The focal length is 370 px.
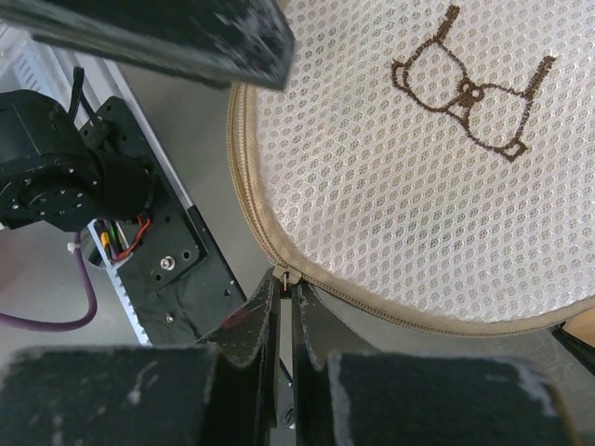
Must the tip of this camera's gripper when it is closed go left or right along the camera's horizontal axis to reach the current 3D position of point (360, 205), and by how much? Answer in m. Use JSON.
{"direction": "right", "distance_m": 0.025}

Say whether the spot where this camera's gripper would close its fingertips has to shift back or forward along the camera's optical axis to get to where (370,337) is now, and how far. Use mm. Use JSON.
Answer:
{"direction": "forward", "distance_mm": 134}

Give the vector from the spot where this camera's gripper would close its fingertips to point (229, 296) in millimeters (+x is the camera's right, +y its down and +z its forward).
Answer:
(-58, 44, 180)

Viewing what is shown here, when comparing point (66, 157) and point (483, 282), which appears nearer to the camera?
point (483, 282)

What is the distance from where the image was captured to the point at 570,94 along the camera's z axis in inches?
4.91

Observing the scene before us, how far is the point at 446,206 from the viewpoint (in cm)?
12.4

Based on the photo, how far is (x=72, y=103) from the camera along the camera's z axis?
1.123 ft

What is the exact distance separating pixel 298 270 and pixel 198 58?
0.07 metres

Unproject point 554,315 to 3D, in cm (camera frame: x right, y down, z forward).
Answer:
(9.0, 3.1, 12.6)

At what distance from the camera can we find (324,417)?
0.127 feet

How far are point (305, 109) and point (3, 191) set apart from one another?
0.21m

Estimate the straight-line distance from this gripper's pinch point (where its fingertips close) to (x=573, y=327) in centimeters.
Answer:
19.3

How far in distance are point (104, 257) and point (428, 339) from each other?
0.33 metres

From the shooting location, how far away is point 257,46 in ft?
0.26

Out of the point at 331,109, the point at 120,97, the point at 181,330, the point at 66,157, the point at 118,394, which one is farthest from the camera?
the point at 120,97

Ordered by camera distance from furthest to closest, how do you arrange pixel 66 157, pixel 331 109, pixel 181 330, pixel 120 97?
pixel 120 97 → pixel 181 330 → pixel 66 157 → pixel 331 109

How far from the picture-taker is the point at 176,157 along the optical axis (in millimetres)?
355

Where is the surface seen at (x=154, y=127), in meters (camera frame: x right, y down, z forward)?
(-0.144, -0.099, 0.365)

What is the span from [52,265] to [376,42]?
0.45 meters

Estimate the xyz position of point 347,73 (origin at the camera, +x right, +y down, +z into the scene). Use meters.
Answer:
(0.017, -0.052, 0.124)

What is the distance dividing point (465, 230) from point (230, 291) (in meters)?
0.24

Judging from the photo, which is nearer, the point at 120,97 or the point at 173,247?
the point at 173,247

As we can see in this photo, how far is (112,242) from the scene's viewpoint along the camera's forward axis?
0.38m

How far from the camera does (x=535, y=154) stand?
126 mm

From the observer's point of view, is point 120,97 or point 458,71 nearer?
point 458,71

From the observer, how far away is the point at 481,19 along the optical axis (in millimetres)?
125

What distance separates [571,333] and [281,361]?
22.9 centimetres
